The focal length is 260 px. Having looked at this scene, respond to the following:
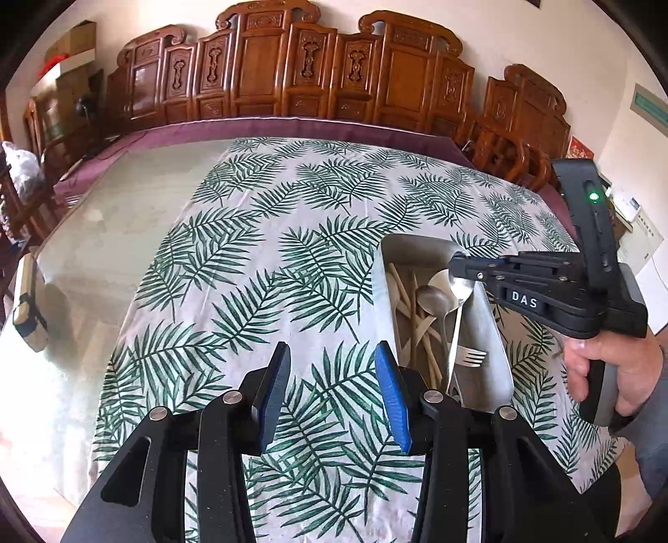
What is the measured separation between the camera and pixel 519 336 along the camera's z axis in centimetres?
28.6

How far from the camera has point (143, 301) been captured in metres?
0.255

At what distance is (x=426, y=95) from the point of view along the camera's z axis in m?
0.938

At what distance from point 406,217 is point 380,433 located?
32.6 centimetres

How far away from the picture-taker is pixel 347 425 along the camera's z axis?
0.683ft

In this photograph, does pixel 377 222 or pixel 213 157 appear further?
pixel 213 157

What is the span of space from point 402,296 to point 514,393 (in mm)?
192

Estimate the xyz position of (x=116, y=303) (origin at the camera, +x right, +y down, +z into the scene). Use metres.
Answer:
(-0.284, 0.024, 0.246)

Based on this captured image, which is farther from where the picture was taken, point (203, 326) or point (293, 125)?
point (293, 125)

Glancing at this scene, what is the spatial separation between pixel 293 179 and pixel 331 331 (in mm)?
305

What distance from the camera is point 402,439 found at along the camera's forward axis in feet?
0.251

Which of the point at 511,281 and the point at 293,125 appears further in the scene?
the point at 293,125

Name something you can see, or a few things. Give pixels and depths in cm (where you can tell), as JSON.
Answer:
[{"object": "white fork", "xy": [469, 356], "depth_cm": 24.2}, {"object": "black strap", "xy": [29, 323]}, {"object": "metal spoon", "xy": [430, 299], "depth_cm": 28.9}, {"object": "steel tray", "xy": [499, 363], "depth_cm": 21.3}]

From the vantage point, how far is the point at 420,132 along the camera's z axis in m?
1.068

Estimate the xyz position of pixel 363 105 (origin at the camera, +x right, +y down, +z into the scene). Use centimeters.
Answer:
(14.0, -84.5, 99.6)

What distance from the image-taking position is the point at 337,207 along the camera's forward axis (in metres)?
0.398

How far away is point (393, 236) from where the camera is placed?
28.9cm

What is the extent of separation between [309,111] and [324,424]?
1.255m
